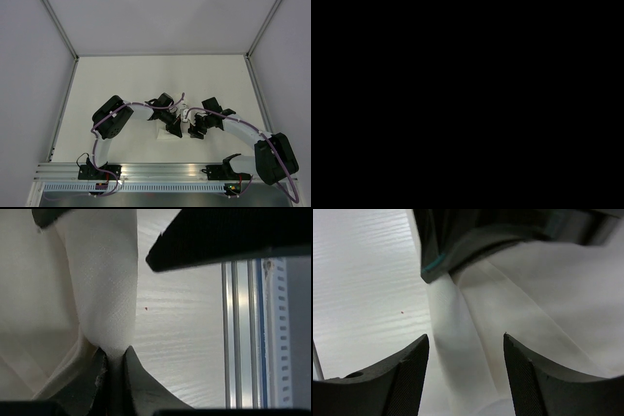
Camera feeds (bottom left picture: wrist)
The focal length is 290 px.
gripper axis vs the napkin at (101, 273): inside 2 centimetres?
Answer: no
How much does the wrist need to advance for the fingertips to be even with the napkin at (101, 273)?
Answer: 22 millimetres
